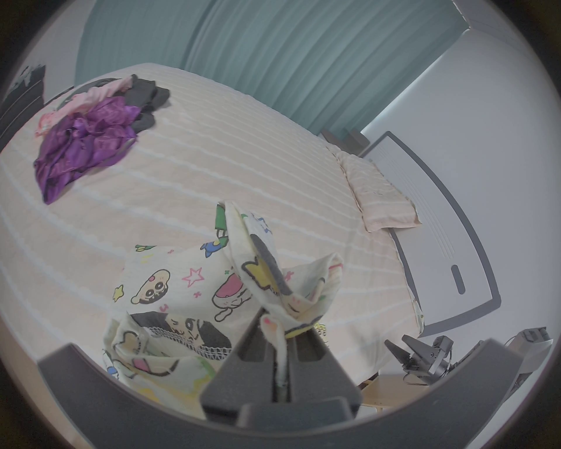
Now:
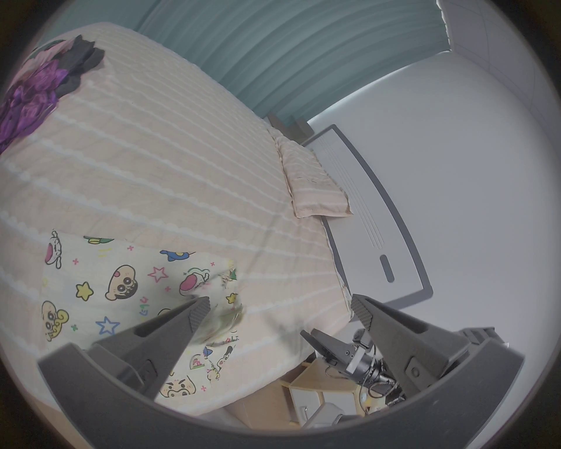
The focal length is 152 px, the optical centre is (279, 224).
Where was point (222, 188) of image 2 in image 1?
[305, 211]
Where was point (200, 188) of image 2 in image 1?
[289, 212]
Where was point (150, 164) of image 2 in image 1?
[245, 193]
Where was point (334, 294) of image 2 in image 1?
[405, 308]
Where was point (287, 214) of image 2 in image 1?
[360, 229]
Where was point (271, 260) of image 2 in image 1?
[352, 275]
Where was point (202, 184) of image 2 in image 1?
[289, 208]
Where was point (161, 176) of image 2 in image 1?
[256, 204]
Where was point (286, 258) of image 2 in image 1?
[364, 273]
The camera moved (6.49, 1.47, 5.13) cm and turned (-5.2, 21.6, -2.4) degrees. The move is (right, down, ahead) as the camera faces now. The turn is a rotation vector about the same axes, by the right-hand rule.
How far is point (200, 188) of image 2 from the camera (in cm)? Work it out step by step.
In image 1: (289, 212)
Lens distortion: too large to triangulate
Depth ≈ 33.2 cm
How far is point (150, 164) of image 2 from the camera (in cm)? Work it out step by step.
In image 1: (245, 193)
Lens distortion: too large to triangulate
Depth ≈ 24.3 cm
